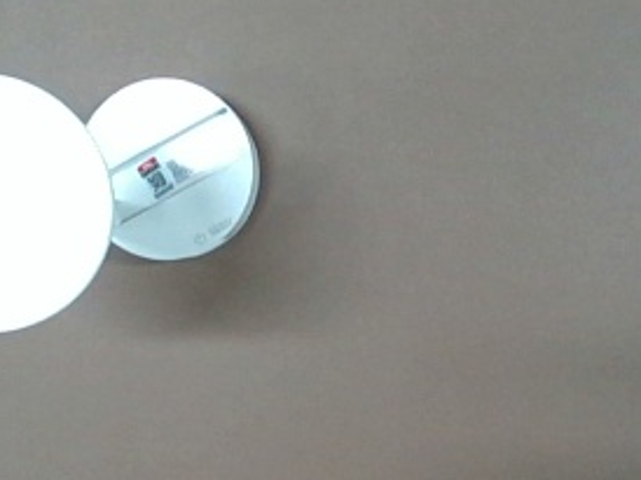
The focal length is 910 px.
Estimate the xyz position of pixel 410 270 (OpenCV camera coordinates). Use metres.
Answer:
(0.062, 0.022, 0.631)

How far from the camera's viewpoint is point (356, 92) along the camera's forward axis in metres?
0.632

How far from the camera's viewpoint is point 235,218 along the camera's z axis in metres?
0.601

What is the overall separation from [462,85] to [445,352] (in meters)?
0.181

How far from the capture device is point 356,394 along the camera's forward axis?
24.90 inches

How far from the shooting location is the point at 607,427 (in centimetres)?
62.6

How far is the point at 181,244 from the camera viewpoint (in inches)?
23.68

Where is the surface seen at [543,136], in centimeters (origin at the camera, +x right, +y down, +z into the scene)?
(15.0, -6.7, 62.8)

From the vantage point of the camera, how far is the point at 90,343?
2.098 ft

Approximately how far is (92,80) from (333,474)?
321 mm

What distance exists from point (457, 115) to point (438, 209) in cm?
6.3

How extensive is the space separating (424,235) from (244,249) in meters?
0.125

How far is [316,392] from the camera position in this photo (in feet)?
2.079

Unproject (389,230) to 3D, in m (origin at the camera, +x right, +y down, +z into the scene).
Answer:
(0.047, -0.005, 0.631)

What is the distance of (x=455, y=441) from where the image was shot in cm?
63.0

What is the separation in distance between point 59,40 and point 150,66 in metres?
0.066

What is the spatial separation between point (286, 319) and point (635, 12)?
30.8 centimetres

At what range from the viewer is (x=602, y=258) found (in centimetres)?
62.7
